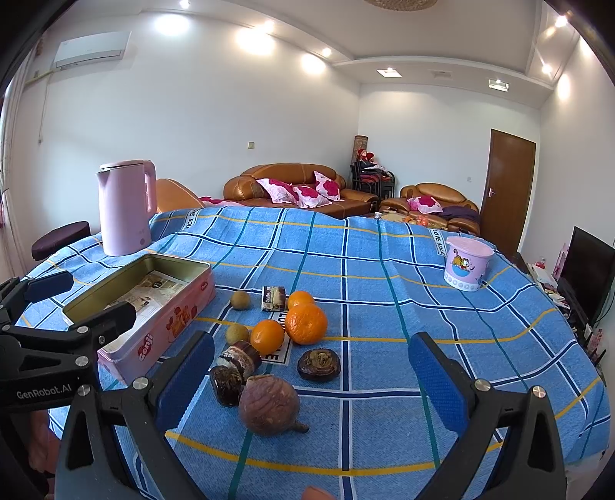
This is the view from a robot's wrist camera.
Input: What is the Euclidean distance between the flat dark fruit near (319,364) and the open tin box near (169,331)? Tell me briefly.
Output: Straight line: 6.8 inches.
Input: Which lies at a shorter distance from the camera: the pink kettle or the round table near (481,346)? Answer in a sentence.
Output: The round table is the nearer one.
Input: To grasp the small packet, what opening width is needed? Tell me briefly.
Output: Probably around 1.2 inches.
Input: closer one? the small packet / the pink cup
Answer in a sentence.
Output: It's the small packet.
